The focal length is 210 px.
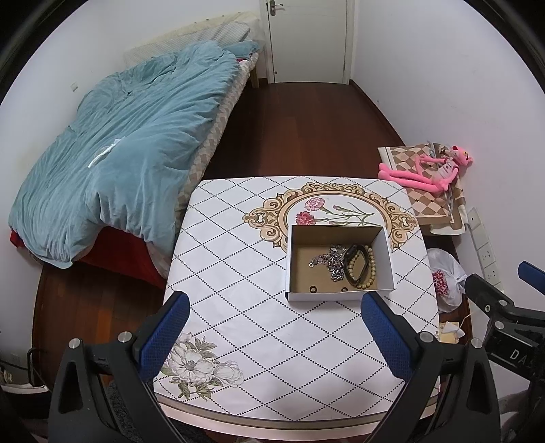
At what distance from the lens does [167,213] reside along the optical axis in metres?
0.414

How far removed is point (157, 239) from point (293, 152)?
105.1 cm

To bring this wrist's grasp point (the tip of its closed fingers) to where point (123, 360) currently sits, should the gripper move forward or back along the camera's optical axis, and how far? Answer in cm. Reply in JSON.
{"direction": "back", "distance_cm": 8.0}

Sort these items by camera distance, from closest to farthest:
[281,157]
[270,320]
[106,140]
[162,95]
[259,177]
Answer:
[270,320]
[259,177]
[106,140]
[162,95]
[281,157]

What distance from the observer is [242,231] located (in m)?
0.439

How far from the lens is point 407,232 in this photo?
40.7cm

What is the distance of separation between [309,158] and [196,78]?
0.793 metres

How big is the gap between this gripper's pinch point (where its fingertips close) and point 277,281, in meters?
0.254

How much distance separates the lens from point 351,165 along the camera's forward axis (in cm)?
116.2

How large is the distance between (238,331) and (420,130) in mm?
1340

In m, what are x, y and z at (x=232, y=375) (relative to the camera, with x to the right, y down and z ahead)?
(-0.071, 0.247, 0.292)

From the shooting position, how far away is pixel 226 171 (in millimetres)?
1188

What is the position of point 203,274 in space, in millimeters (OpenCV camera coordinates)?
(-139, 86, 393)

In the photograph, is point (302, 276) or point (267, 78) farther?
point (267, 78)

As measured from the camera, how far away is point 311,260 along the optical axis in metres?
0.393

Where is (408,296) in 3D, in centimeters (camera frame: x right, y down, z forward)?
(26.6, 12.8, 33.6)

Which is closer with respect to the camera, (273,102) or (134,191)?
(134,191)

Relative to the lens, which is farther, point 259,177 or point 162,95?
point 162,95

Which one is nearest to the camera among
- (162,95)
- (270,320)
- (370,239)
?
(270,320)

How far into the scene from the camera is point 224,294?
14.62 inches

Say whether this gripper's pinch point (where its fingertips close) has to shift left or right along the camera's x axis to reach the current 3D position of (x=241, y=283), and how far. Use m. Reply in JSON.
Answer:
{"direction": "left", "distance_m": 0.060}

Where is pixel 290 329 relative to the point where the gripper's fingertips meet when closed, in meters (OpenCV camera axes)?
(0.029, 0.133, 0.201)

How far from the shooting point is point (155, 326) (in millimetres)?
74

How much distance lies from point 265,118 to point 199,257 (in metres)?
1.445

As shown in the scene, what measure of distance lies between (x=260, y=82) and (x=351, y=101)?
102.0cm

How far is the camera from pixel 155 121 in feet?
1.582

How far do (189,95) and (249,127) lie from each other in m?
0.881
